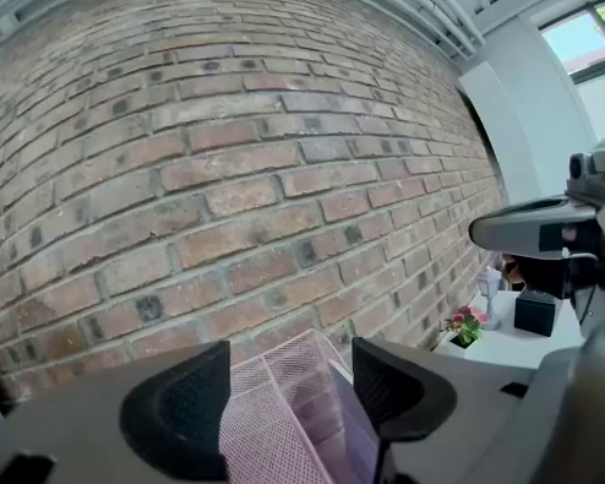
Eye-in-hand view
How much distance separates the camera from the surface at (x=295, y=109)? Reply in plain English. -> About 330 mm from the camera.
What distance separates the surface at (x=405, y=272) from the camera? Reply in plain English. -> 406 mm.
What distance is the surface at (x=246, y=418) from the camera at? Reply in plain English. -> I'd estimate 230 mm.
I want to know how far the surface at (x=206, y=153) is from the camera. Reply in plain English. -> 257 mm.
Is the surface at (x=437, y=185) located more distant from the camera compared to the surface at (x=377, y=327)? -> yes
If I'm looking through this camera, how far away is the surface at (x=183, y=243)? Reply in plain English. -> Its depth is about 234 mm.
